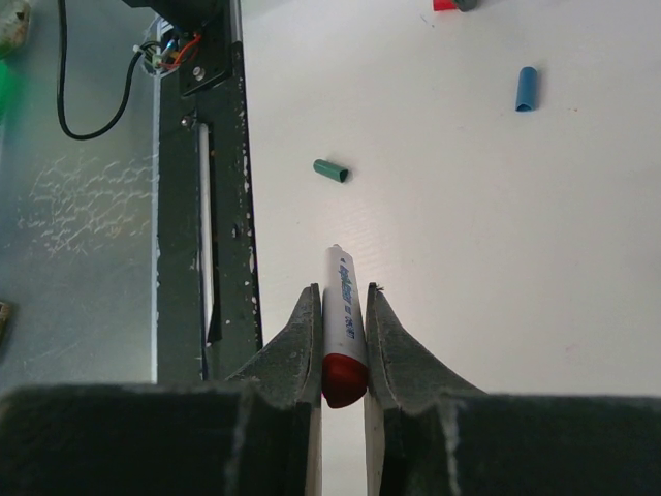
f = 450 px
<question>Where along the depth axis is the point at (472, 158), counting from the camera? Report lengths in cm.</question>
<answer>about 32.6 cm</answer>
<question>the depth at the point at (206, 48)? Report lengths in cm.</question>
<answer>about 49.9 cm</answer>
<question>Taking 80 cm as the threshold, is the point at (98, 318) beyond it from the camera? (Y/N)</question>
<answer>N</answer>
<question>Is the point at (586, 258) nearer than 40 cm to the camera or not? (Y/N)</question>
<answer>Y</answer>
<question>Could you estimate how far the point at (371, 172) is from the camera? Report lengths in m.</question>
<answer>about 0.367 m</answer>
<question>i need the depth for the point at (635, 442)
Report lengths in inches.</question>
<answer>about 1.2 in</answer>
